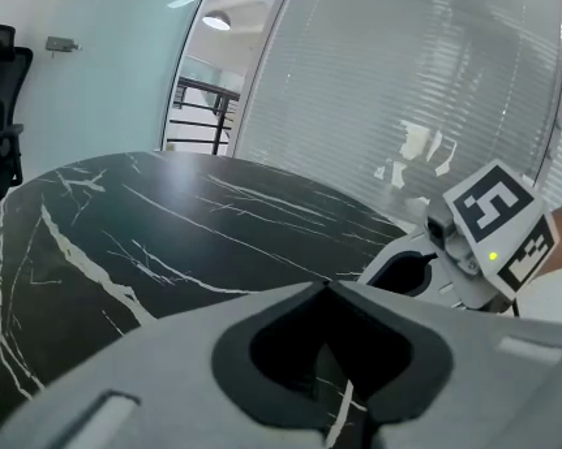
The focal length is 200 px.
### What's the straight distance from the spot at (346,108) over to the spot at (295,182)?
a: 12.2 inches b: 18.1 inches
a

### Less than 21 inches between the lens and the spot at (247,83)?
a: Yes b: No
b

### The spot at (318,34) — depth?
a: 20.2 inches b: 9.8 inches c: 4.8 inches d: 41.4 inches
a

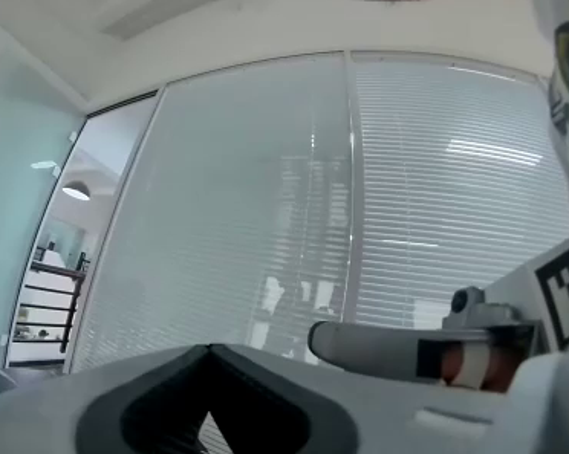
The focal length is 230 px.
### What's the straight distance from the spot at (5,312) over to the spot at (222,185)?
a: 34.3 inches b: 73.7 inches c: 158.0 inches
b

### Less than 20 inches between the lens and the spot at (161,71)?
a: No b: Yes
a

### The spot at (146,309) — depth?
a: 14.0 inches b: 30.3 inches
b

